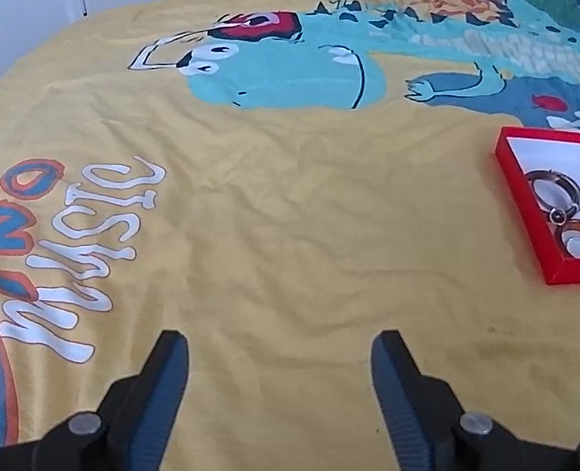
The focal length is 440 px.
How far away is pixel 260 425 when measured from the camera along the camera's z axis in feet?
0.915

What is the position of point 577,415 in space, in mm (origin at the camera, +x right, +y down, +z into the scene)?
(218, 138, 259)

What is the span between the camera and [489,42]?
752 mm

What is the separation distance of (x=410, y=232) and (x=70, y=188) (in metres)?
0.389

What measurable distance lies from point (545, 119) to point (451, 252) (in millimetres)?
330

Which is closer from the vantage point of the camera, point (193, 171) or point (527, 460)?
point (527, 460)

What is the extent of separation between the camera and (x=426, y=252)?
1.294 ft

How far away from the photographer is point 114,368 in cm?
30.8

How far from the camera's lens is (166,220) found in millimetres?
436

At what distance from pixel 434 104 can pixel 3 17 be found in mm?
2047

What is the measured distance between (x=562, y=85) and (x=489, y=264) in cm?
47.3

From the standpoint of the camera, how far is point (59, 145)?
21.72 inches

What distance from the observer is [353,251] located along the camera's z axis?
402mm

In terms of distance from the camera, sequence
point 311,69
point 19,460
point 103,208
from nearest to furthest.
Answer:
point 19,460, point 103,208, point 311,69

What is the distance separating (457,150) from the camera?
1.647 ft

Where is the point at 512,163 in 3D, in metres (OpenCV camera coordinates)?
(0.248, -0.078, 0.436)

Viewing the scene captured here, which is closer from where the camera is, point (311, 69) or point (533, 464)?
point (533, 464)

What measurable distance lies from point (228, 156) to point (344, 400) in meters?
0.326

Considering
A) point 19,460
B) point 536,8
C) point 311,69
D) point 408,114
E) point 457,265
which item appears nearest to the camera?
point 19,460

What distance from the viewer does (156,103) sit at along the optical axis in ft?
2.031

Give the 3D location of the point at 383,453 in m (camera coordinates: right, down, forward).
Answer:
(0.063, 0.146, 0.262)

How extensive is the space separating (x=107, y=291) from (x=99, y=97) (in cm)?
42.8
